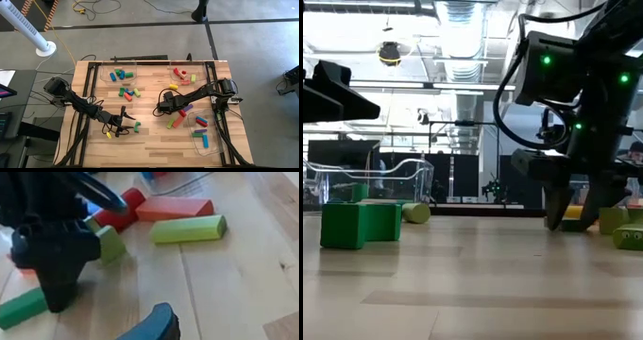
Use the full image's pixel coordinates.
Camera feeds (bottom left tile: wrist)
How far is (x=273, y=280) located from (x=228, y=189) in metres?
0.17

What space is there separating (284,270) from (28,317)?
0.24 m

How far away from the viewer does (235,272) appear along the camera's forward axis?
281 millimetres

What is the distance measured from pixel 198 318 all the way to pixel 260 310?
0.154 ft

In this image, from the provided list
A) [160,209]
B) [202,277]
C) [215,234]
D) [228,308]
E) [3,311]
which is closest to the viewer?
[228,308]

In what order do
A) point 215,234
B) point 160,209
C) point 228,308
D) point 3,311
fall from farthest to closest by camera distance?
1. point 160,209
2. point 3,311
3. point 215,234
4. point 228,308

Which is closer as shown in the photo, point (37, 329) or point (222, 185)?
point (37, 329)

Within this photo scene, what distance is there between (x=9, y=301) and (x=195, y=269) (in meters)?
0.18

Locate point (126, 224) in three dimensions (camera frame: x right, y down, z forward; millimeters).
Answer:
(-25, -36, 421)

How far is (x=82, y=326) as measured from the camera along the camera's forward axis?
0.31m

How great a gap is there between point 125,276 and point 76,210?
0.07m

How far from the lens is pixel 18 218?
1.068 ft

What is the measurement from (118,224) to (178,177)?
0.10 meters

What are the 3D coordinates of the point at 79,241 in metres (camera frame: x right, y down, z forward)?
(-0.057, -0.012, 0.312)

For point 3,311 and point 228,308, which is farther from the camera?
point 3,311

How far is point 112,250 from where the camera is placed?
0.37 m

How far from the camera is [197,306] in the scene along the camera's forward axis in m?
0.27

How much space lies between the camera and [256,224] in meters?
0.32

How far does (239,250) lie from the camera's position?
30.3 cm

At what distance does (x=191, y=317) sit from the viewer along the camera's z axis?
0.26 m

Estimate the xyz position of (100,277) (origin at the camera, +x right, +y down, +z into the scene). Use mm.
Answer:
(-45, 21, 361)

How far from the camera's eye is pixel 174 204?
0.39 metres

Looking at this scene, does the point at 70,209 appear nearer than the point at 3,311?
Yes
